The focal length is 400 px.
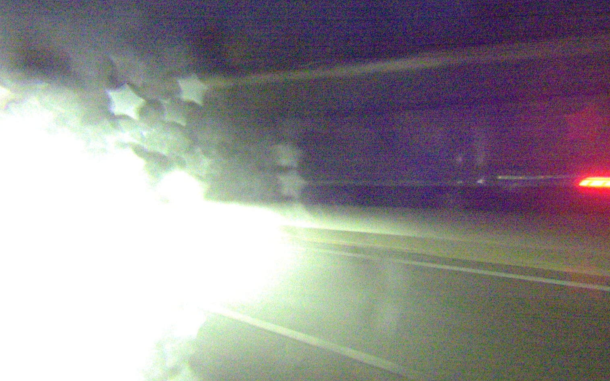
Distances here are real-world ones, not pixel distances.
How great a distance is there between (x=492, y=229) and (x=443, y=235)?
3.15 ft

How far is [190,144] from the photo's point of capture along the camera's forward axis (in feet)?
9.66

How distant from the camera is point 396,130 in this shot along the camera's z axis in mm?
26393

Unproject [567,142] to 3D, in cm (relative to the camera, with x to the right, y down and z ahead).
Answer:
(1334, -238, 2009)

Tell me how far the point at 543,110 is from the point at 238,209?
17.3m

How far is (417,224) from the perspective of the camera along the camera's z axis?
27.7 ft

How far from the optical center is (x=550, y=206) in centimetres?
777

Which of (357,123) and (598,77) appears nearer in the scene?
(598,77)

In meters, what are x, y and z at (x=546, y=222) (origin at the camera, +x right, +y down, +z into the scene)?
(4.16, 0.54, 6.87)

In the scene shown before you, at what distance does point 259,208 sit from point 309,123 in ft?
67.7

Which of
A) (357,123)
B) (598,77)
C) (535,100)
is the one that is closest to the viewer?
(598,77)

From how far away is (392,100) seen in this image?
21.5 meters

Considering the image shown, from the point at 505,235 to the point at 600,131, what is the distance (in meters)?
16.4

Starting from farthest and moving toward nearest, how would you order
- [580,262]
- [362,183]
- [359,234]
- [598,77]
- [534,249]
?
[598,77] > [362,183] > [359,234] > [534,249] > [580,262]

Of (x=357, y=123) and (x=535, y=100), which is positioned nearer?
(x=535, y=100)

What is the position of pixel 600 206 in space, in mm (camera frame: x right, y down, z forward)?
(5398, 292, 7252)

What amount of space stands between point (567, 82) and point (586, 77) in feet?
2.84

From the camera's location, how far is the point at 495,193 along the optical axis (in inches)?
374

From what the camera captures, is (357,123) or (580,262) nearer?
(580,262)

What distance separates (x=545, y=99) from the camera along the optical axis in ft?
71.9

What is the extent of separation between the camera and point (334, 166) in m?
30.3

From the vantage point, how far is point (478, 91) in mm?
20292

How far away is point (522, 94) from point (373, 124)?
9248 mm
